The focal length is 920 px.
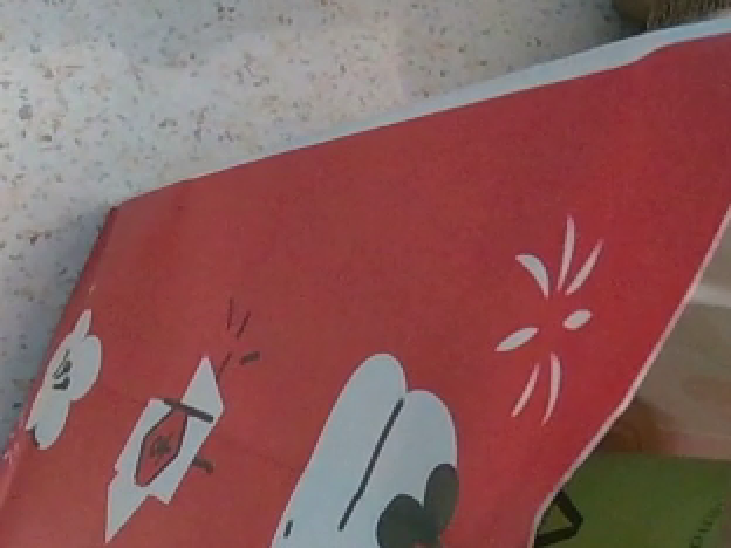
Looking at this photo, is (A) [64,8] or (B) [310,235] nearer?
(B) [310,235]

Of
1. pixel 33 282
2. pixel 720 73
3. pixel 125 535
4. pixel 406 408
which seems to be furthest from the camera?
pixel 33 282

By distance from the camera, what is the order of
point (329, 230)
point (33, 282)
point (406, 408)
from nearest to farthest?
1. point (406, 408)
2. point (329, 230)
3. point (33, 282)

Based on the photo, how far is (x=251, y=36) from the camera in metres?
0.33

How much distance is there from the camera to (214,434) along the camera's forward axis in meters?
0.15

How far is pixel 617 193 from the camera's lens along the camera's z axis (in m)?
0.09

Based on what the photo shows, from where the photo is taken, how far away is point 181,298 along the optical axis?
186mm

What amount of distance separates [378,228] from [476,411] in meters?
0.04

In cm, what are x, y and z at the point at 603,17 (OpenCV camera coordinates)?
(10.7, -11.6, 40.2)

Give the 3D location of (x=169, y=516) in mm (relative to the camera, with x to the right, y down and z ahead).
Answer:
(-33, 41, 157)

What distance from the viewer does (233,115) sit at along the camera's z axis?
0.32 metres

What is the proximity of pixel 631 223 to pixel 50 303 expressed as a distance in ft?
0.81

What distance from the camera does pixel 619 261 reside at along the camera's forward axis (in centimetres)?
8.2

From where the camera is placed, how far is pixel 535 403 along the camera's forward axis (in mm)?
83

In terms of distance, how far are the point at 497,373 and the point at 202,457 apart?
7.5 centimetres

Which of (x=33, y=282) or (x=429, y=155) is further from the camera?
(x=33, y=282)

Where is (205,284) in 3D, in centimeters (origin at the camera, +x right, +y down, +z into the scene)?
(-3.0, 0.2, 17.6)

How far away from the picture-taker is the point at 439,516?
0.298 ft

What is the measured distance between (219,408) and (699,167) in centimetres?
9.5

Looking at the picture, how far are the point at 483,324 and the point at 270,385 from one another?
50 millimetres

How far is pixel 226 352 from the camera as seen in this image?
0.16 meters

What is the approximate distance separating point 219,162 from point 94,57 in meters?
0.05

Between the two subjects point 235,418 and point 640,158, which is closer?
point 640,158
